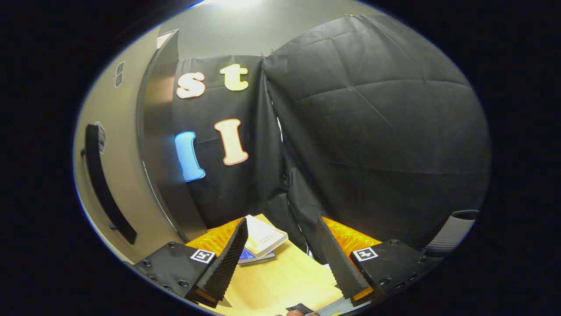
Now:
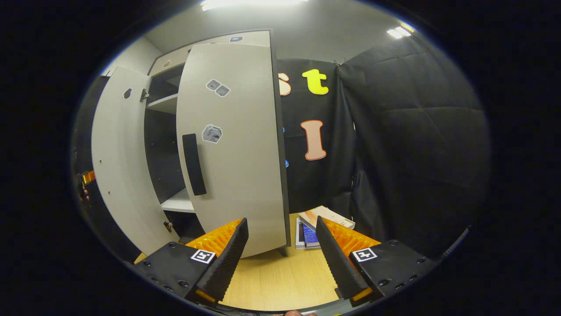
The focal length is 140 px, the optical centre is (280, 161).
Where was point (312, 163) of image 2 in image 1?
[233, 168]
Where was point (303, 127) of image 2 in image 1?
[218, 129]
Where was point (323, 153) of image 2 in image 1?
[244, 155]
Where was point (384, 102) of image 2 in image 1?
[308, 88]
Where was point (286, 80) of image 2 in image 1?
[201, 80]
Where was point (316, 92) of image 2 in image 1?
[234, 88]
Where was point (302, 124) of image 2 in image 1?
[216, 126]
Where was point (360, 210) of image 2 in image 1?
[301, 211]
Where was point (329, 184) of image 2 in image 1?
[259, 188]
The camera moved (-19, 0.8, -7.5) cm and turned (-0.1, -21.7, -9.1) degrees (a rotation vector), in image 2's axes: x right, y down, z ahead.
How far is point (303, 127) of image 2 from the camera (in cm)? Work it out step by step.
In image 1: (218, 129)
Lens distortion: too large to triangulate
Estimated depth ≈ 88.4 cm
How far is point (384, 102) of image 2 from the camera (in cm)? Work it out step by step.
In image 1: (308, 88)
Lens distortion: too large to triangulate
Estimated depth ≈ 59.7 cm
